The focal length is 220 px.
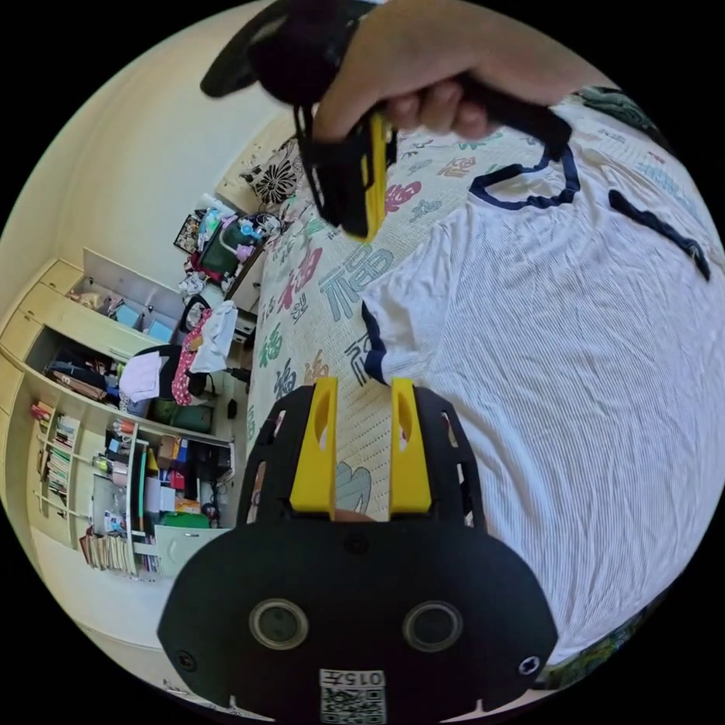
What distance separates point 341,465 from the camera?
0.21 metres

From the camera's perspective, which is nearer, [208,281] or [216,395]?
[208,281]

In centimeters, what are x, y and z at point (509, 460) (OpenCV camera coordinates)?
(10.1, 6.6, 11.9)

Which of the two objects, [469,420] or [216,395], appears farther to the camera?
[216,395]

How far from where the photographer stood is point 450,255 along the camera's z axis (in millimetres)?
210

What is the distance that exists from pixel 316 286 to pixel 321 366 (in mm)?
178

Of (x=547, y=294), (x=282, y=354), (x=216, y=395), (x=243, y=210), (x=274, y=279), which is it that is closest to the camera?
(x=547, y=294)

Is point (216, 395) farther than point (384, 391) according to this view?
Yes

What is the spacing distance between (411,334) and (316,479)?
0.565 ft

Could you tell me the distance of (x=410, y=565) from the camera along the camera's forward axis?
3.7cm

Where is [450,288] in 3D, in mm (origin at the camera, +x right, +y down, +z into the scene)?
(87, -74, 198)

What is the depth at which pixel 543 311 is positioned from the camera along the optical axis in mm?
132

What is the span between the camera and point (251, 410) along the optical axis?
1.390 feet

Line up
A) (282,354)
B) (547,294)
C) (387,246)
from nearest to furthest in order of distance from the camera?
(547,294) < (387,246) < (282,354)

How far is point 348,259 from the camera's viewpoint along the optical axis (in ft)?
1.18

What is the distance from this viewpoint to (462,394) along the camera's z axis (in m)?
0.16

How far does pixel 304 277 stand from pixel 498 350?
419 millimetres

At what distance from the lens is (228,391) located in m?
1.76

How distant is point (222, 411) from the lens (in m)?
1.69

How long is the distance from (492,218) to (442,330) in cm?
15.2

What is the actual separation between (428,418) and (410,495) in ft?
0.12

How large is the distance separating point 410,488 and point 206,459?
230.7 cm

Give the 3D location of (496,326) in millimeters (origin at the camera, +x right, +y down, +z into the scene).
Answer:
(110, -30, 158)
